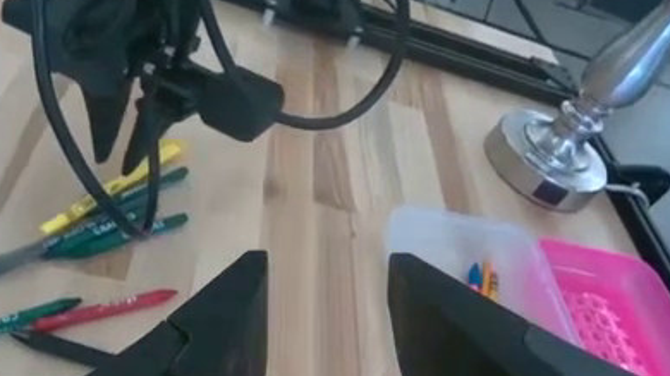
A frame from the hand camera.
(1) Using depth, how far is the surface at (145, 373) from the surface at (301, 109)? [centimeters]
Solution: about 50.5 cm
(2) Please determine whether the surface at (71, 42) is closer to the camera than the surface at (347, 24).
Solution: yes
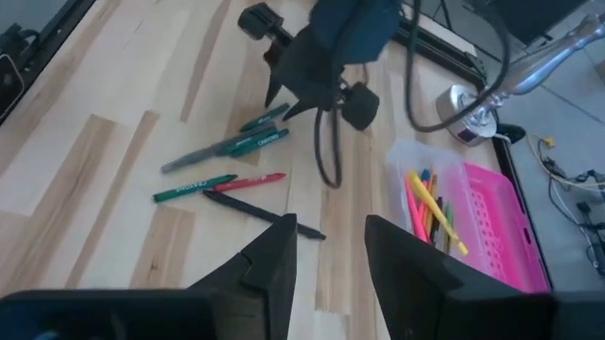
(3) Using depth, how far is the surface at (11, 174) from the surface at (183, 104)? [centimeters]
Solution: about 16.7 cm
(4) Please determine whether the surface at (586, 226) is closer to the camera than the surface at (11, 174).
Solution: no
